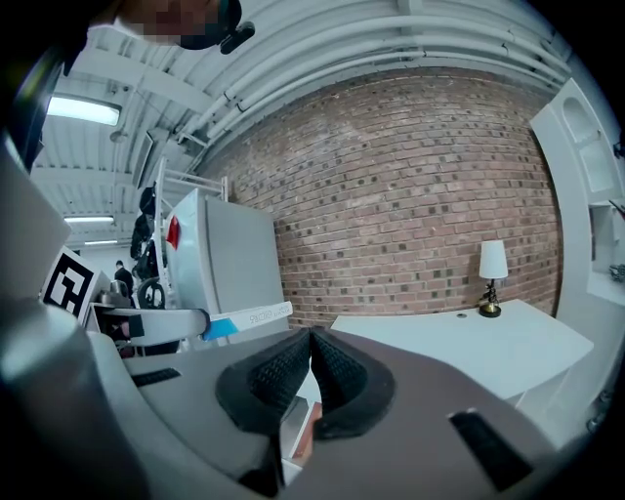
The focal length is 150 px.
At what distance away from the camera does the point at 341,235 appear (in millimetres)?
891

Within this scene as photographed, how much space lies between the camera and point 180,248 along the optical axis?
1.904 ft

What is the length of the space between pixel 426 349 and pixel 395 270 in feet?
1.442

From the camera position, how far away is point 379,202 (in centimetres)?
78.8

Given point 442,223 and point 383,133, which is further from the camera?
point 383,133

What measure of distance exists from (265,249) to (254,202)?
1.671 feet

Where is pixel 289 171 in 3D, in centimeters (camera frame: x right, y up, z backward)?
(-17.8, 59.6, -100.6)

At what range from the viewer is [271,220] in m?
1.001

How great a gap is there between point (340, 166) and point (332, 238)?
1.555ft

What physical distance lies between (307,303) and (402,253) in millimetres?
708

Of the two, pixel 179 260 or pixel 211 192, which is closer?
pixel 179 260

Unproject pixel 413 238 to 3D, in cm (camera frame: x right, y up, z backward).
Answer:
(56.1, 7.1, -72.9)

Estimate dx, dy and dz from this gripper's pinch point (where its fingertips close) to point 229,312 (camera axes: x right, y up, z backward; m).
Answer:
(-0.388, -0.231, -0.497)

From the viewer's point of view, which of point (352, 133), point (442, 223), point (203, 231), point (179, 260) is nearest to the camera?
point (203, 231)

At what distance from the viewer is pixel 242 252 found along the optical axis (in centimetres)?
73.3

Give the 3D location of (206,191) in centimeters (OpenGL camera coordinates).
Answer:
(-94.8, 52.8, -108.2)

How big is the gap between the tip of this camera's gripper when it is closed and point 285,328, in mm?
1031

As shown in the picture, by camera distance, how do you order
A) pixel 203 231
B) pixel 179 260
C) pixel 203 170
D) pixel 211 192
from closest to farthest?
1. pixel 203 231
2. pixel 179 260
3. pixel 211 192
4. pixel 203 170

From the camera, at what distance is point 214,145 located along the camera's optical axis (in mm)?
1355

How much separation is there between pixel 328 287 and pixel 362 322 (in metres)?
0.305

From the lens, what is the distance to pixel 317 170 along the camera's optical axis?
92.1cm

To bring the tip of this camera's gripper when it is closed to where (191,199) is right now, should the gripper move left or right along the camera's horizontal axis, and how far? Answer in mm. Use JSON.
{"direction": "left", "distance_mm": 526}

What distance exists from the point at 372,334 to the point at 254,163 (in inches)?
60.50

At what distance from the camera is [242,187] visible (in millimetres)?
1208

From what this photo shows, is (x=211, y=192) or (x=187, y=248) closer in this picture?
(x=187, y=248)

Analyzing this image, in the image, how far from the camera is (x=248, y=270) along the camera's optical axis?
75.7cm

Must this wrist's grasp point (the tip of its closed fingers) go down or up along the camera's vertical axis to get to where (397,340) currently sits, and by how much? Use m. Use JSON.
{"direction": "down", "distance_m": 0.356}
